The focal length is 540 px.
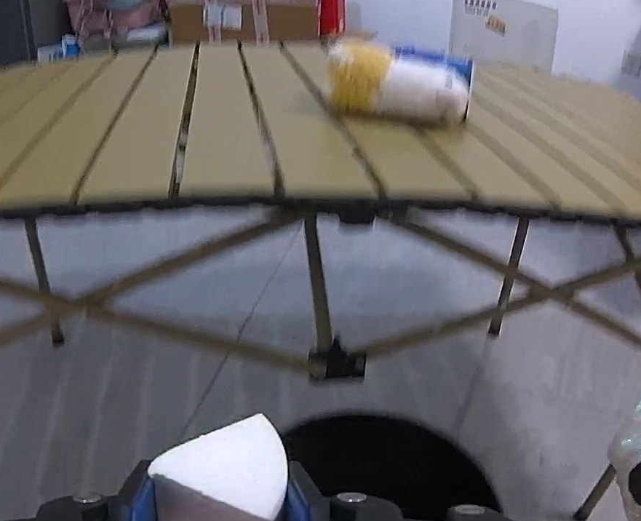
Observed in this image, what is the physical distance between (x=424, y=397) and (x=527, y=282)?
486mm

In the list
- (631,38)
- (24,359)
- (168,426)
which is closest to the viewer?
(168,426)

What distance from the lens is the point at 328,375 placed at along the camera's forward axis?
45.4 centimetres

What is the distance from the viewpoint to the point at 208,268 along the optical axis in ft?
3.778

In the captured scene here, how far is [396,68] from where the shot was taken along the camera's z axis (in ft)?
1.383

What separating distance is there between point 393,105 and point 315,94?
0.109 meters

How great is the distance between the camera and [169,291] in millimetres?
1069

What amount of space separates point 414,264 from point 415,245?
0.090 metres

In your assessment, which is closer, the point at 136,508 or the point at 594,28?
the point at 136,508

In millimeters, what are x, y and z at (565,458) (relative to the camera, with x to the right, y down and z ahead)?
(410, 298, 777)

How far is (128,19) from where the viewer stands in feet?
6.593

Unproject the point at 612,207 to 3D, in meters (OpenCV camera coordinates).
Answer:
(0.209, -0.044, 0.348)

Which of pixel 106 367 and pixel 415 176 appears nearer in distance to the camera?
pixel 415 176

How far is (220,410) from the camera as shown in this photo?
31.79 inches

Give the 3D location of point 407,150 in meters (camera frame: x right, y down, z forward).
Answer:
(0.064, -0.079, 0.384)

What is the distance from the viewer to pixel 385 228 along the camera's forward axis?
1.363 m

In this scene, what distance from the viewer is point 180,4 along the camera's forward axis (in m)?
1.647

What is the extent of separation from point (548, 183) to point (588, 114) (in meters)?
0.325

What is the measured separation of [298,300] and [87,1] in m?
1.684

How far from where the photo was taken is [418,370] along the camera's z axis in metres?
0.927

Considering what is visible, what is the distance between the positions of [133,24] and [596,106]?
1.936m

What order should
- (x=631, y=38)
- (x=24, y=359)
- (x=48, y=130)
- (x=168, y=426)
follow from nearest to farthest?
(x=48, y=130) → (x=168, y=426) → (x=24, y=359) → (x=631, y=38)
